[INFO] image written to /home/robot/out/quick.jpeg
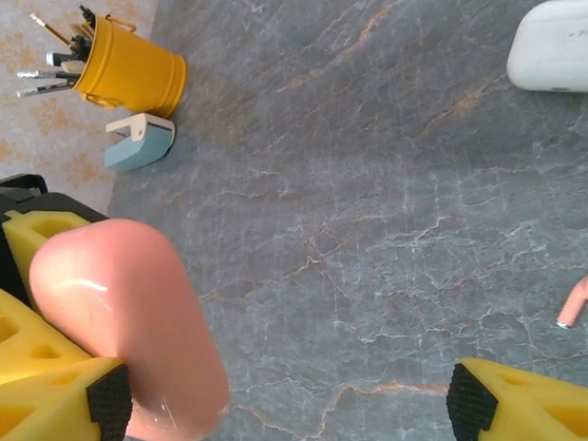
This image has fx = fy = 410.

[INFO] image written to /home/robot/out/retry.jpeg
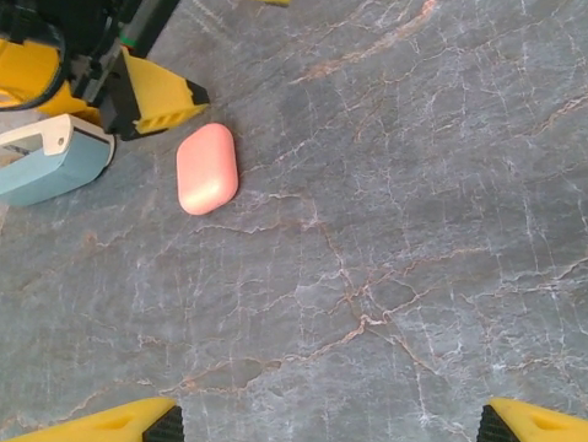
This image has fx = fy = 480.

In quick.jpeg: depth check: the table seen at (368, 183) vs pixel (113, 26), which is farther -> Probably pixel (113, 26).
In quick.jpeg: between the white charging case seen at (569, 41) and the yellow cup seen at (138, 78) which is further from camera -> The yellow cup, it's more distant.
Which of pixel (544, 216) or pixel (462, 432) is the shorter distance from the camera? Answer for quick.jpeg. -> Pixel (462, 432), I think.
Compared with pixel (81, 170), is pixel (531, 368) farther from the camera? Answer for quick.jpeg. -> No.
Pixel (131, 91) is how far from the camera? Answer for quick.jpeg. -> It's roughly 494 mm from the lens.
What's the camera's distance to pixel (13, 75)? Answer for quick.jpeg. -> 597 mm, roughly.
